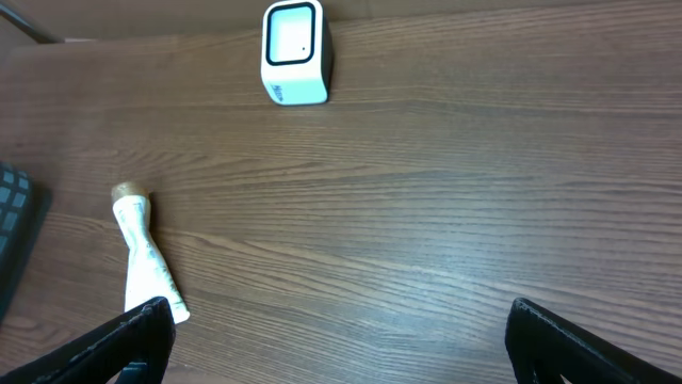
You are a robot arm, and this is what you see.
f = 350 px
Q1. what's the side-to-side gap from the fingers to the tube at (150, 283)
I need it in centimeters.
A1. Should be 24.0 centimeters to the left.

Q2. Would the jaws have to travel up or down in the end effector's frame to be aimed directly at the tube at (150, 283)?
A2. Move down.

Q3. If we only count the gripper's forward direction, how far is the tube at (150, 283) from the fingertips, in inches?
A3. 10.8 inches.

